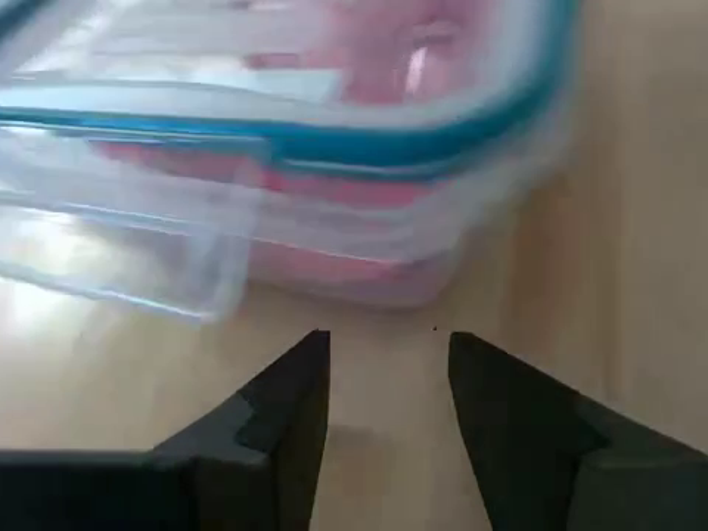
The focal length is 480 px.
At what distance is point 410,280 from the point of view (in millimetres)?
156

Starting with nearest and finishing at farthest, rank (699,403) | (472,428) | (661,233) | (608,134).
(472,428), (699,403), (661,233), (608,134)

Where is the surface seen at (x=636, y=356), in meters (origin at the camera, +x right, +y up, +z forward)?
(0.077, -0.025, 0.130)

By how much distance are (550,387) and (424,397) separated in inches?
2.49

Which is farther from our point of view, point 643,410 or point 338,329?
point 338,329

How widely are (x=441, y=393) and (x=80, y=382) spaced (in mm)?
123

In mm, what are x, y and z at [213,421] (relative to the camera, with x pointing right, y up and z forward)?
(-19, -21, 64)

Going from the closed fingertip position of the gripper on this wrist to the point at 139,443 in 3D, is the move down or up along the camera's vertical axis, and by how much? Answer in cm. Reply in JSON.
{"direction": "down", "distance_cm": 3.5}

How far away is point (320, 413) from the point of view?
0.09m

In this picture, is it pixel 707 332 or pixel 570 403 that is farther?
pixel 707 332

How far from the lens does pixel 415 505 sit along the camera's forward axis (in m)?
0.12

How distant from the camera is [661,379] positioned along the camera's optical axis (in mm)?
126

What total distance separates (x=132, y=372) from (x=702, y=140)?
0.692ft

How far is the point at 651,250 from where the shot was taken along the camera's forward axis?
0.15m

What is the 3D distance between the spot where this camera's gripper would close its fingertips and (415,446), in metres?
0.04

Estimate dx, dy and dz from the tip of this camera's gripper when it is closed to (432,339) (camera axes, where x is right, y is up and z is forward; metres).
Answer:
(0.016, -0.002, 0.036)

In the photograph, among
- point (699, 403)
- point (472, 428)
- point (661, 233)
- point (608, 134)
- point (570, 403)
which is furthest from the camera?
point (608, 134)

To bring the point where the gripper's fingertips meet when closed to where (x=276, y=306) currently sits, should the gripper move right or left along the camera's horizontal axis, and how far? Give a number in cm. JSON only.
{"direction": "left", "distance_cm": 3.5}

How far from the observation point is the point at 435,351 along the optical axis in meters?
0.14

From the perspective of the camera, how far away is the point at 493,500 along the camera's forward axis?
83 millimetres

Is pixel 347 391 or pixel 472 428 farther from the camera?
pixel 347 391

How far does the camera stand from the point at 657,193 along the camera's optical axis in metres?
0.16

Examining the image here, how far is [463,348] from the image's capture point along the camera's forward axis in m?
0.10

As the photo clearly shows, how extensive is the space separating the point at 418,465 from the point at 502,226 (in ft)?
0.27

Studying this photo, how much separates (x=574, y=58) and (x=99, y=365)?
22.1 cm

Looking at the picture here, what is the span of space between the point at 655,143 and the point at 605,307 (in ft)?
0.23

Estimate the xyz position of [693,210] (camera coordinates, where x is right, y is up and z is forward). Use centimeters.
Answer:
(10.7, 1.7, 15.1)
